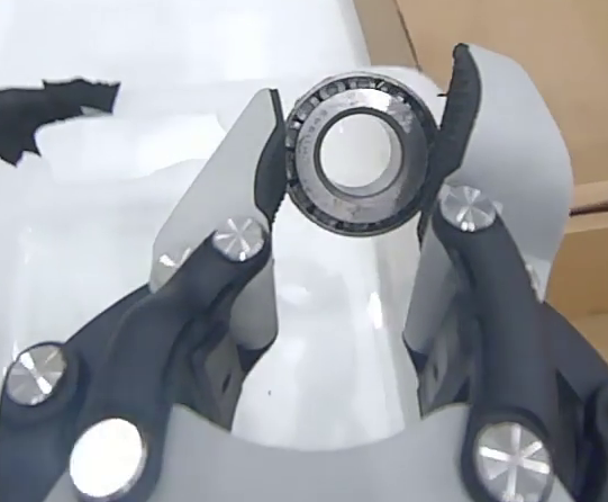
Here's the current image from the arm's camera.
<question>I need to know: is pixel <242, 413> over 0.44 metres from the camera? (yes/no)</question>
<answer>No.</answer>
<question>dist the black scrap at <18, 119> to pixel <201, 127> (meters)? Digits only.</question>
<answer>0.060</answer>
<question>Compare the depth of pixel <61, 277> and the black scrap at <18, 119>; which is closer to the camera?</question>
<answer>black scrap at <18, 119></answer>
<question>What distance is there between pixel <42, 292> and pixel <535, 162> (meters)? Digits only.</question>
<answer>0.231</answer>
